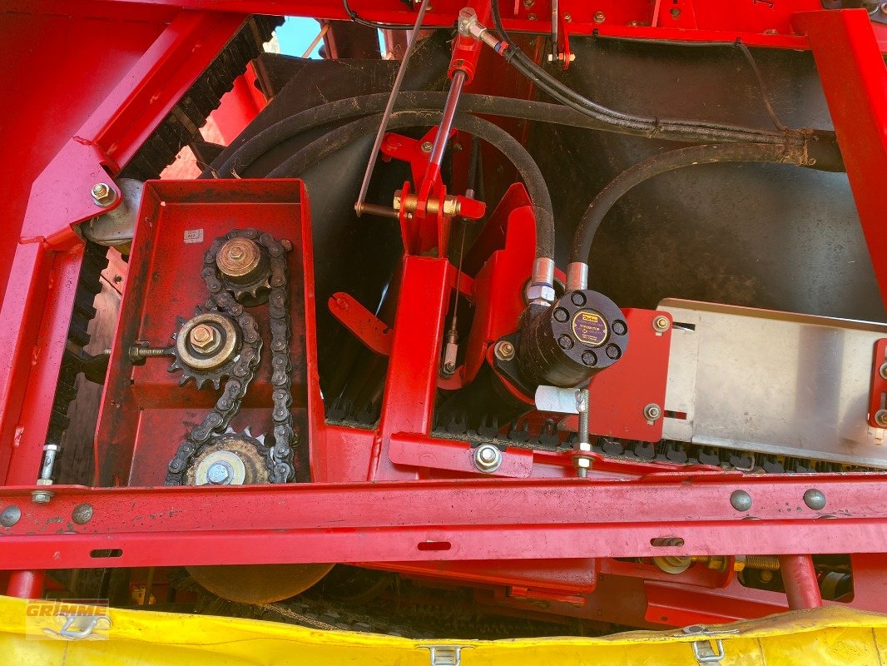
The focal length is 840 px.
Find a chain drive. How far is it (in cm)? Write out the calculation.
Position in the image: (247, 360)
Endpoints: (260, 233), (270, 481)
Span in pixels = √((270 − 260)² + (481 − 233)²) = 248 px
True span ≈ 32.0 cm
Depth = focal length × true span / span in pixels = 840 × 32.0 / 248 = 108.4 cm
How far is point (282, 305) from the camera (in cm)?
111.1
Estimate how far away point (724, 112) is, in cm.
131.8
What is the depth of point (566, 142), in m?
1.436
